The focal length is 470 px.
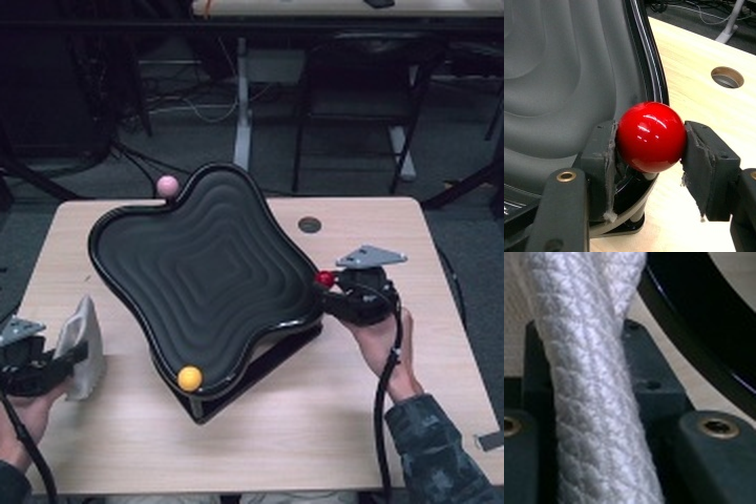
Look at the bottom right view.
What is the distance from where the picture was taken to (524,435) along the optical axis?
0.073 meters

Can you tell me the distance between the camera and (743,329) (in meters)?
0.186

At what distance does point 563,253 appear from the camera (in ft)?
0.271

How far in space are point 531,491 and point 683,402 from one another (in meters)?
0.034

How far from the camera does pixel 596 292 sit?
0.084 meters

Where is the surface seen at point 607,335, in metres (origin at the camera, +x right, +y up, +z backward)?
(-0.004, 0.007, -0.081)

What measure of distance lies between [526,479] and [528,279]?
3.6cm

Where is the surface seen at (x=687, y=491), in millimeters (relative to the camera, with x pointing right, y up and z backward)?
(8, -17, -74)

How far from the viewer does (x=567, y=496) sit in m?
0.073

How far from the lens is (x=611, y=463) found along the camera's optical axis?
72 mm

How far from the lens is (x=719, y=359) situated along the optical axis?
0.177 metres

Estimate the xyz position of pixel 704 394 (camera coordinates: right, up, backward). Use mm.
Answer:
(31, -6, -214)

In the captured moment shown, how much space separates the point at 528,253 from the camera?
82 mm

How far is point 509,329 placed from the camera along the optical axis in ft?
0.396

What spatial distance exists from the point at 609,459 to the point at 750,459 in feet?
0.065
